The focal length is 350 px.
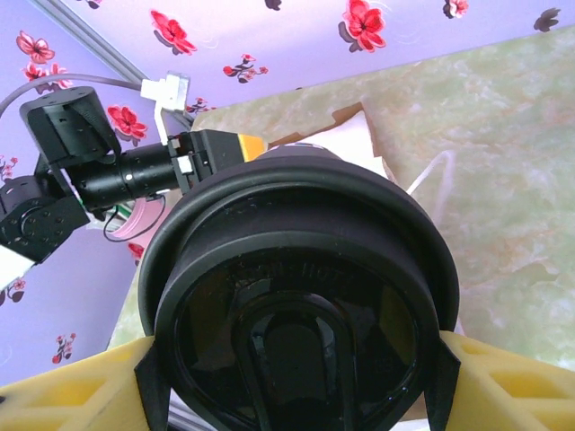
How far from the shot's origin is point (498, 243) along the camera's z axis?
48.4 centimetres

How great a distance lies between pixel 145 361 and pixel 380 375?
0.056 m

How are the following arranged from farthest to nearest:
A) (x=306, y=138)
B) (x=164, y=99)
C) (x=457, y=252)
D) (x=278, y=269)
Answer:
(x=306, y=138), (x=457, y=252), (x=164, y=99), (x=278, y=269)

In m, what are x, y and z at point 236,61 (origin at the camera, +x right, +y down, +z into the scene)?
(-0.124, -0.361, 0.813)

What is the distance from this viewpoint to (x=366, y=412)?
0.091 metres

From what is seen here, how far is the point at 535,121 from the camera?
0.527 m

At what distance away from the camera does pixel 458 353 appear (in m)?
0.077

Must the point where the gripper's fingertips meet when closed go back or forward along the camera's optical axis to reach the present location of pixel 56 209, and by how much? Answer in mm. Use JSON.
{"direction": "forward", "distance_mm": 251}

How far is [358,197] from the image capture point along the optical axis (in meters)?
0.081

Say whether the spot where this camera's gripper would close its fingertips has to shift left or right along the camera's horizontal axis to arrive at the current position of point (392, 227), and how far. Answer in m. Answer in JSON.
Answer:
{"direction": "right", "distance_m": 0.023}

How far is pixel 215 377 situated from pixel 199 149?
0.283 meters

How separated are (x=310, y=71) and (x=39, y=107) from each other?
23.19 inches

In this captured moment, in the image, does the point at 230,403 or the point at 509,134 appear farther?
the point at 509,134

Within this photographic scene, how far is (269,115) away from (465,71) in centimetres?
43.6

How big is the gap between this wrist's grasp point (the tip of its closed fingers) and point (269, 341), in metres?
0.017

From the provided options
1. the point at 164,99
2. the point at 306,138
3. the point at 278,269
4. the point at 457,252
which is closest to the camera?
the point at 278,269

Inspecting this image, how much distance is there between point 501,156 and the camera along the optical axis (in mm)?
531

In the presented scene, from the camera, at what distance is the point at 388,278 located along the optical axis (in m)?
0.073

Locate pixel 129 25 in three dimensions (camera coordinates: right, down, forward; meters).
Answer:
(-0.363, -0.433, 0.786)

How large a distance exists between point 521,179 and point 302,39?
485 millimetres

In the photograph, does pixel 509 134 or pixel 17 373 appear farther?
pixel 17 373

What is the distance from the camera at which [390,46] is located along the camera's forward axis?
67.8 centimetres

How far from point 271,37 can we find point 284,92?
15.8 centimetres

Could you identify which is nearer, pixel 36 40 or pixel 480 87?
pixel 480 87

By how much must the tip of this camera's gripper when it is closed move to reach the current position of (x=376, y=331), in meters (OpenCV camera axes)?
(0.019, -0.009, -0.011)

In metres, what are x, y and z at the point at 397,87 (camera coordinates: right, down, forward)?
(0.214, -0.255, 0.692)

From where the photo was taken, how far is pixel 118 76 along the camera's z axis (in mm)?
906
